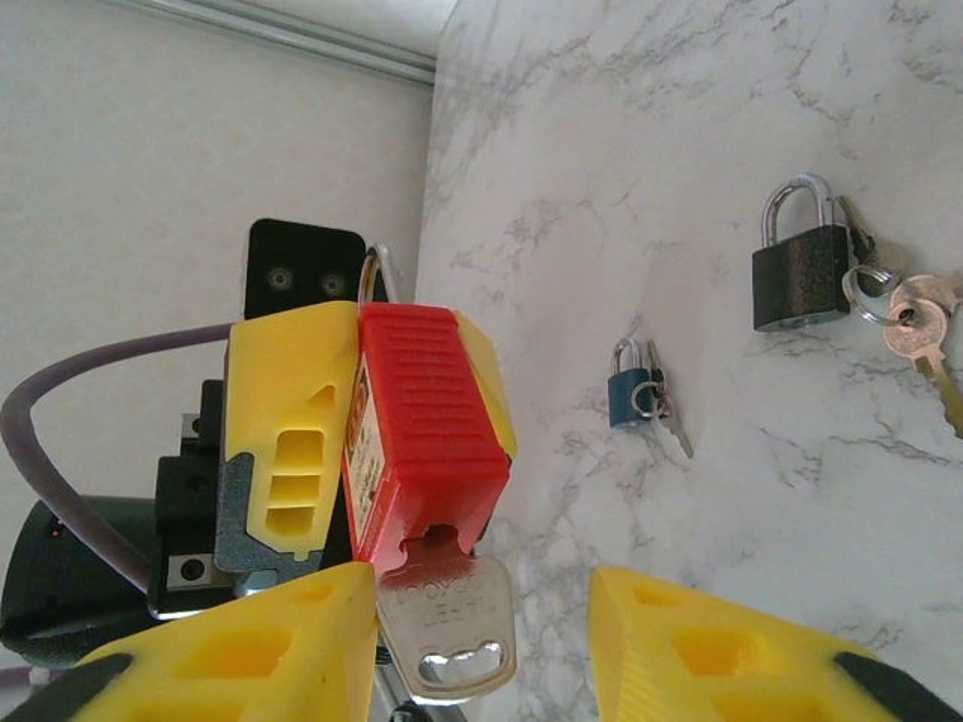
Which side of the black padlock at (801, 263) would I tap, right or left as seen in the image, to move it farther from the red padlock at (422, 414)?
left
Scanning the image from right to left, is the small blue padlock at (632, 394) passed before the silver key at (449, 632)?
yes
Turn the image upside down: which of the black padlock at (801, 263) or the small blue padlock at (632, 394) would now appear lower?
the black padlock
If the black padlock at (801, 263) slid straight away from the gripper, which way would it move across this image, left or right?
right
If the arm is centered on the small blue padlock at (632, 394) and needs to be centered on the silver key at (449, 632), does it move left or right in the camera view?
left
Which of the small blue padlock at (632, 394) or the silver key at (449, 632) would a ball rolled straight from the camera at constant speed hit first, if aimed at each in turn?
the silver key
